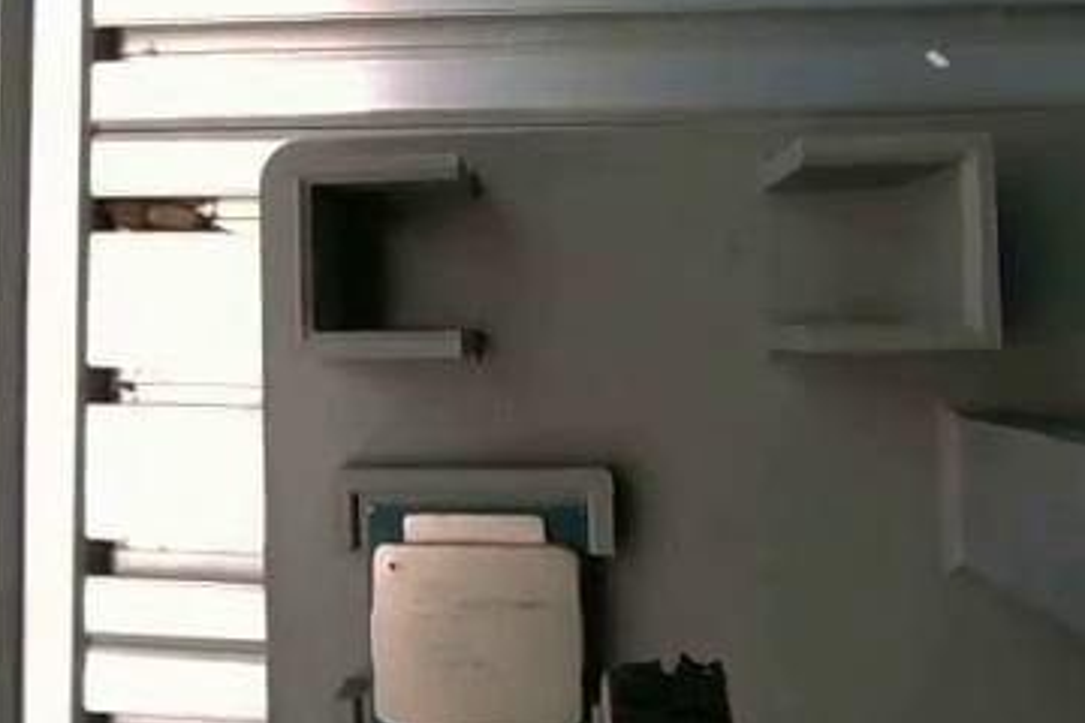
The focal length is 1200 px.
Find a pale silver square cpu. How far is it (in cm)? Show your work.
Position in the image: (474, 622)
Endpoints: (372, 650), (583, 650)
Apparent size = 583 - 372 = 211 px
True size ≈ 4.1 cm
Distance = focal length · true size / apparent size = 1200 · 4.1 / 211 = 23.3 cm
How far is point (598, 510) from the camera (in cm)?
23.0
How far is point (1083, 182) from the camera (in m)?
0.224
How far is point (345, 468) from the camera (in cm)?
24.6
